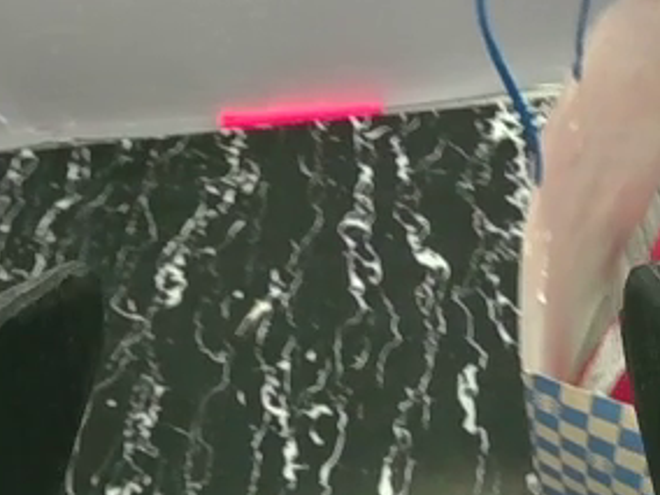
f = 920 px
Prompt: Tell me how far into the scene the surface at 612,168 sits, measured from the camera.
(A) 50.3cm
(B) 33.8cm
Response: A

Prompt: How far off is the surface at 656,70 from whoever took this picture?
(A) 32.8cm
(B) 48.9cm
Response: B

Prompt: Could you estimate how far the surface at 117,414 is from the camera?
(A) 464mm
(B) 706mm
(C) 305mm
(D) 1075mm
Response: B

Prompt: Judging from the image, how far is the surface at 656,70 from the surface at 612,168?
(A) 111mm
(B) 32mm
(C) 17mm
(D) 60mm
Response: D

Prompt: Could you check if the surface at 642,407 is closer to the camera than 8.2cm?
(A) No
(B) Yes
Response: A

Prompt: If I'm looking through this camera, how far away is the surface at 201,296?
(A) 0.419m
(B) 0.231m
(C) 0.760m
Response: C

